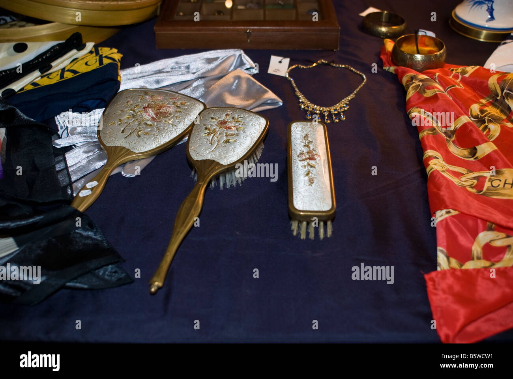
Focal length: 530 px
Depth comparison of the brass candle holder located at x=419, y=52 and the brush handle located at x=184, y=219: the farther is the brass candle holder.
